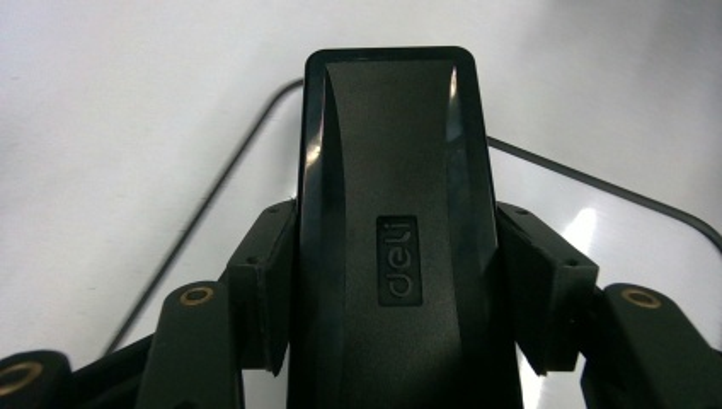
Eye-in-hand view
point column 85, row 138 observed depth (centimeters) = 15
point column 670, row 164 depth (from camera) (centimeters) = 13
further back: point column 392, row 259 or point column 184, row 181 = point column 184, row 181
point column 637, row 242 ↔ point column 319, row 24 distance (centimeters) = 15
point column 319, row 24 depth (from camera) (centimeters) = 16
